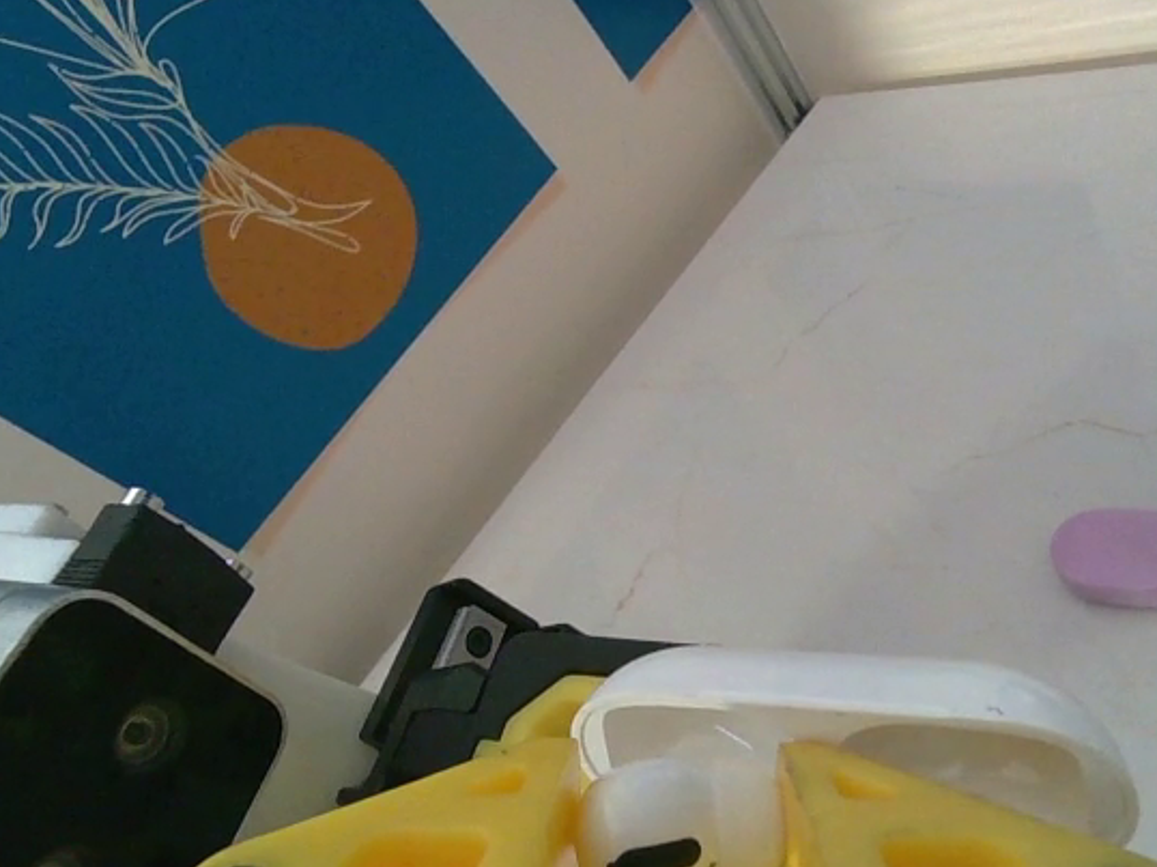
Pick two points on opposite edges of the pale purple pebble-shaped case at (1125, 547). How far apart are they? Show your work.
Physical span: about 4.4 cm
Endpoints: (1125, 508), (1125, 607)
Span in the image = 607 - 508 = 99 px
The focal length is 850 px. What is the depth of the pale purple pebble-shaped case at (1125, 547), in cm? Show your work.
Depth = focal length * physical span / span in the image = 850 * 4.4 / 99 = 37.8 cm
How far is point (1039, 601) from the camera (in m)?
0.405
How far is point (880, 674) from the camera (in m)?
0.087
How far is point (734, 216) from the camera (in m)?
0.775
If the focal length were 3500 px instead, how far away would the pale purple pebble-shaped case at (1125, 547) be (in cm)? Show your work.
Depth = focal length * physical span / span in the image = 3500 * 4.4 / 99 = 155.6 cm
